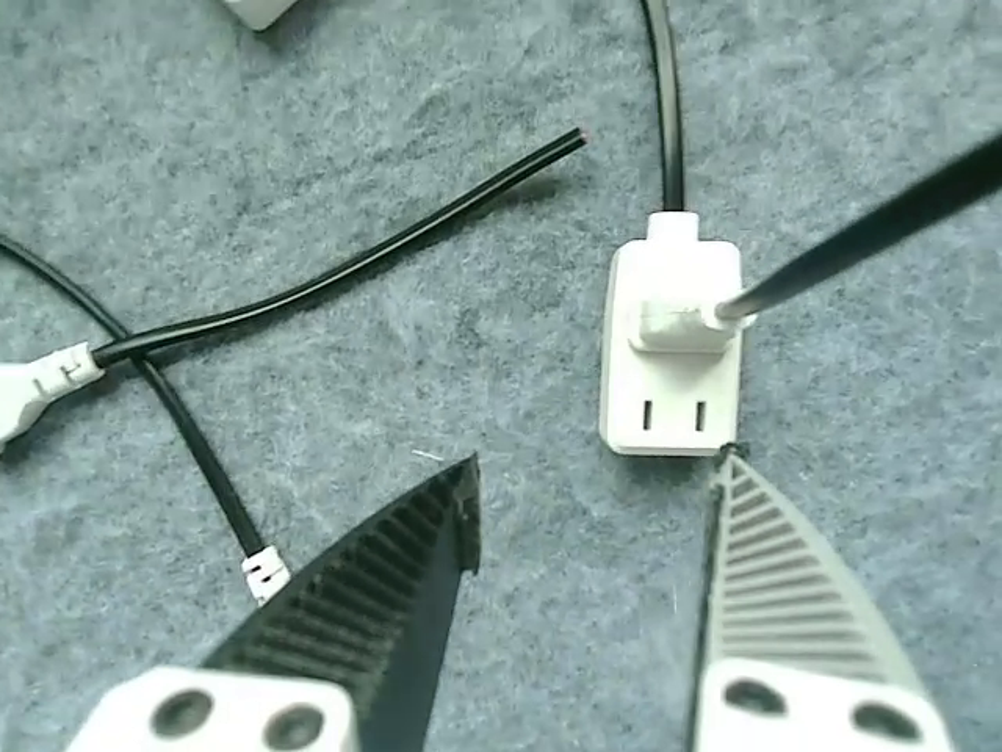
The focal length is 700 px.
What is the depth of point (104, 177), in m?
0.18
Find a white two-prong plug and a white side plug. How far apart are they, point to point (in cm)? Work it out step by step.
White two-prong plug: pixel (669, 353), depth ~ 15.8 cm
White side plug: pixel (28, 384), depth ~ 17.1 cm
Gap in the image plane ~ 15.2 cm
Depth gap = 17.1 - 15.8 = 1.3 cm
Total distance = sqrt(gap in the image plane**2 + depth gap**2) = sqrt(15.2**2 + 1.3**2) = 15.3 cm
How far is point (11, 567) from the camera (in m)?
0.18
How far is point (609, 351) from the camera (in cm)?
16.3
